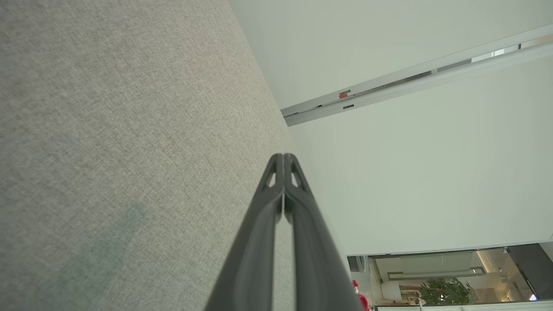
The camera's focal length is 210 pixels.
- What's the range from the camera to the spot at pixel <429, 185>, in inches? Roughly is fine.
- approx. 33 inches
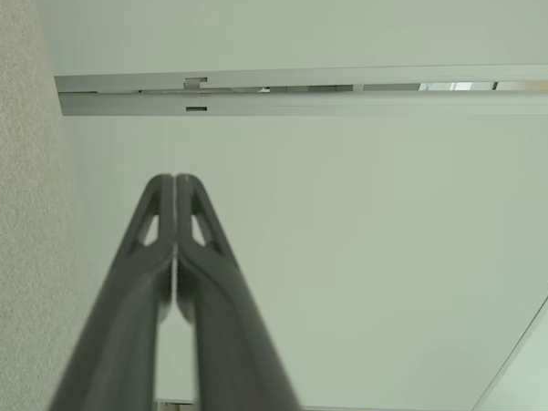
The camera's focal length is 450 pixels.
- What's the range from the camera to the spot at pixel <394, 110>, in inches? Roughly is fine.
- approx. 31 inches
